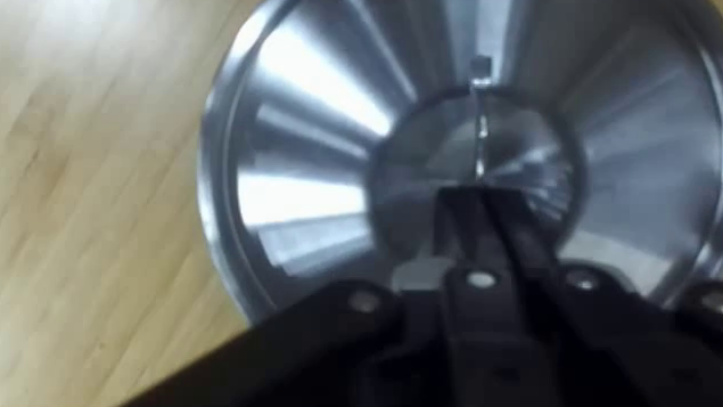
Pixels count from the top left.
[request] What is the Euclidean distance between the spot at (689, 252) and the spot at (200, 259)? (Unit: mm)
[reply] 119 mm
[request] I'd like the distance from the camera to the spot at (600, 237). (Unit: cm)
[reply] 19.4 cm
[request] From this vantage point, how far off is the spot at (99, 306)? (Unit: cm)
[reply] 22.3 cm
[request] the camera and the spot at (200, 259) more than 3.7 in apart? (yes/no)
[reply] yes
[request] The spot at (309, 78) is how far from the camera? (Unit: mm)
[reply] 190 mm
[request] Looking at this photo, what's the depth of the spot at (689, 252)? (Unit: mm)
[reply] 194 mm
